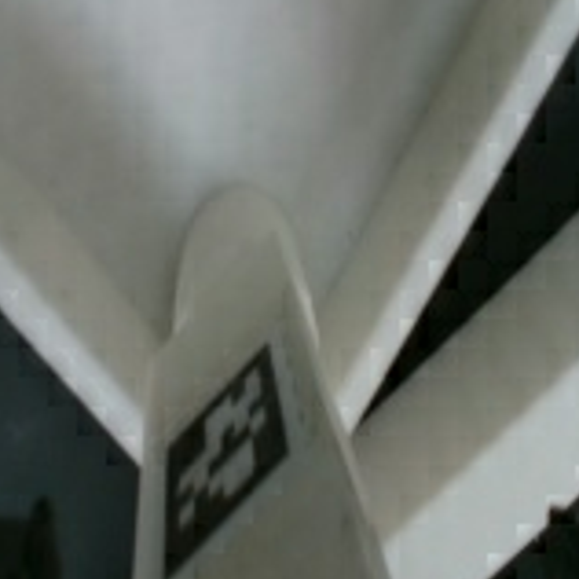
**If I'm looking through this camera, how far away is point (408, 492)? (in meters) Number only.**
0.148

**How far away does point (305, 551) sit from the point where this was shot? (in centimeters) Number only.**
6.9

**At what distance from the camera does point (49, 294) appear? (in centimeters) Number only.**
12.1

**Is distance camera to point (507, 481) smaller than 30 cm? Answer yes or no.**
yes

